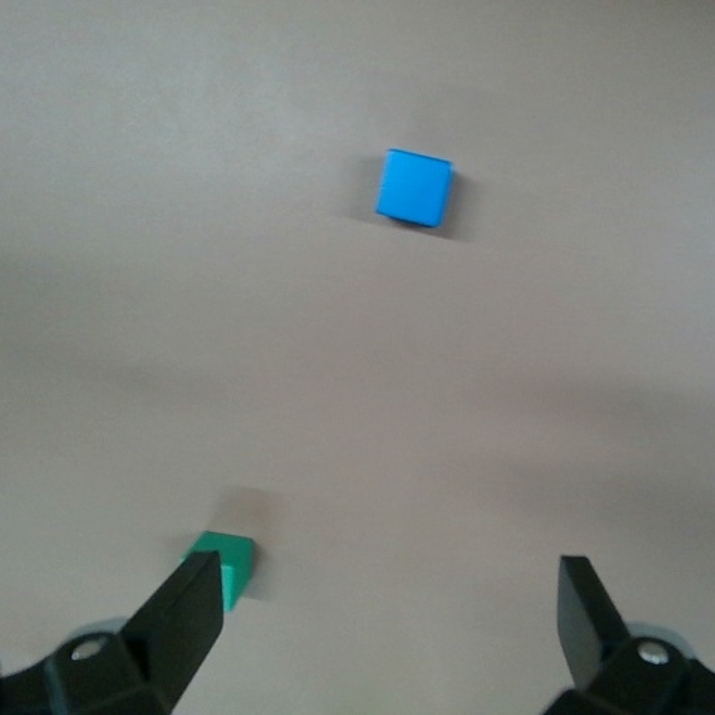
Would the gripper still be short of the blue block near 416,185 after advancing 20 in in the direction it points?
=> no
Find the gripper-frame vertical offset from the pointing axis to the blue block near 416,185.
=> 6.2 in up
